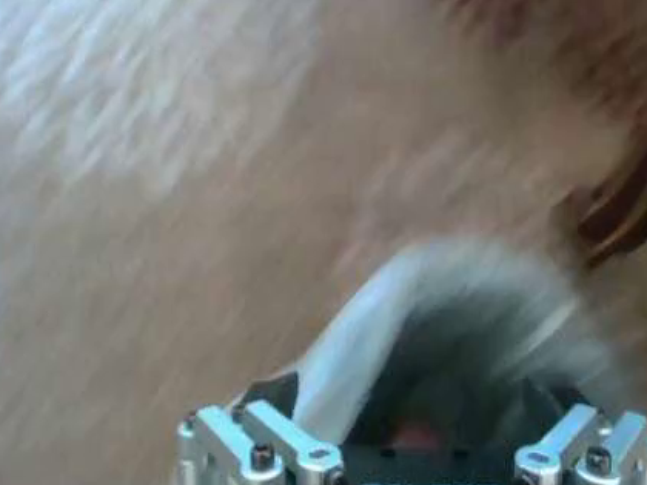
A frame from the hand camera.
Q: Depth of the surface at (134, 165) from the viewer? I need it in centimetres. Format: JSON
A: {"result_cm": 70.3}
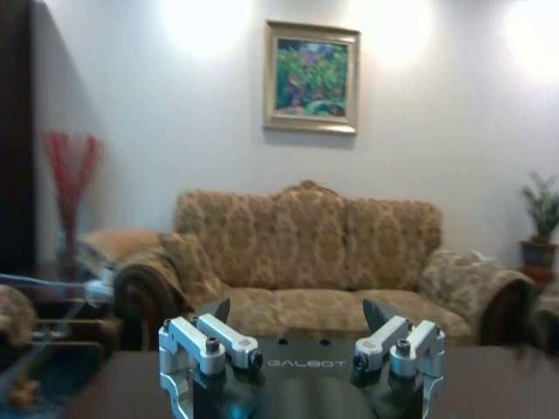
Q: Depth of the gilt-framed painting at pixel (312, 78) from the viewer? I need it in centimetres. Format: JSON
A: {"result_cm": 237.1}
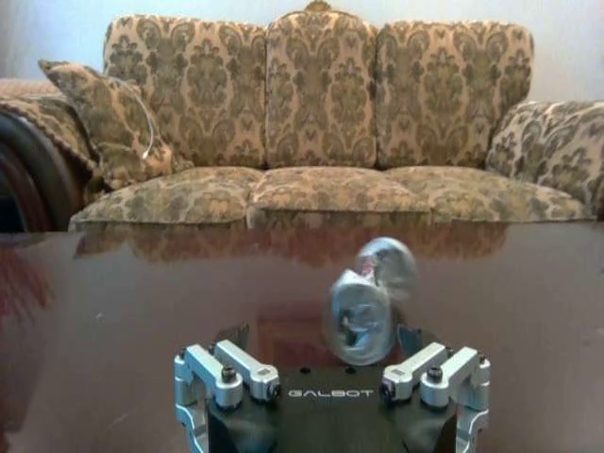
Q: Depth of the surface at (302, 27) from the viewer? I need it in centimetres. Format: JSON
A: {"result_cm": 143.1}
